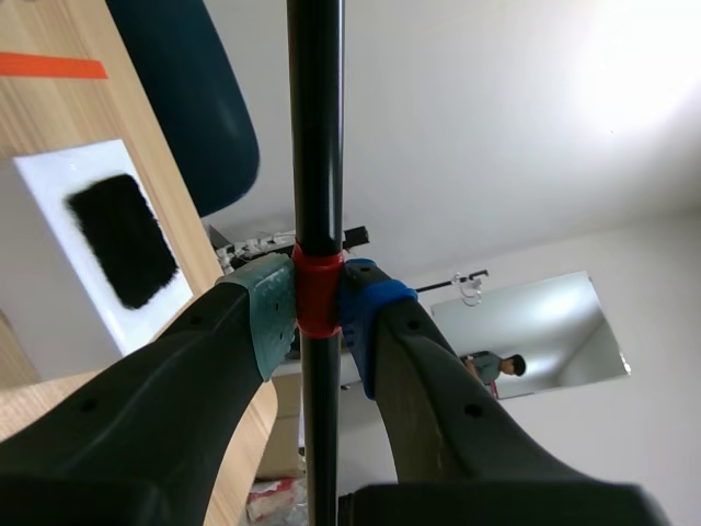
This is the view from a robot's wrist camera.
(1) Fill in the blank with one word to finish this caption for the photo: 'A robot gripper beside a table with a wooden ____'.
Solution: Surface
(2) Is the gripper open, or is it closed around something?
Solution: It is closed around a black pole at a red band.
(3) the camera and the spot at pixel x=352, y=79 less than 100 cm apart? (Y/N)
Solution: N
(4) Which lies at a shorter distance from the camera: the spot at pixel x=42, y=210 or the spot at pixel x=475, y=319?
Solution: the spot at pixel x=42, y=210
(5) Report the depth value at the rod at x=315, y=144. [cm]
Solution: 10 cm
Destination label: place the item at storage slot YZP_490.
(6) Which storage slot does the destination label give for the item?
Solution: Slot YZP_490
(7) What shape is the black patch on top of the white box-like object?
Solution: It is roughly rectangular with fuzzy edges.
